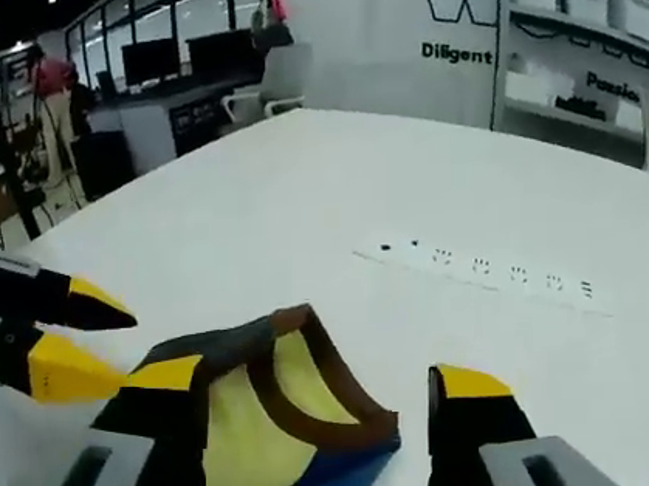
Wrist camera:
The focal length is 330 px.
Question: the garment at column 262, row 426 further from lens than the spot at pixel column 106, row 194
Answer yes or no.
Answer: no

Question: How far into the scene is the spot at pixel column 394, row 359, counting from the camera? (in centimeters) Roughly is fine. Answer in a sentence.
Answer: Along the camera's viewing axis, the spot at pixel column 394, row 359 is 23 cm out.

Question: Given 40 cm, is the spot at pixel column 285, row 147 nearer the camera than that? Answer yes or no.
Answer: no

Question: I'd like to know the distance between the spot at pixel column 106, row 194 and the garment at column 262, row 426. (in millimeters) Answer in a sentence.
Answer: distance from the spot at pixel column 106, row 194 to the garment at column 262, row 426 is roughly 2564 mm

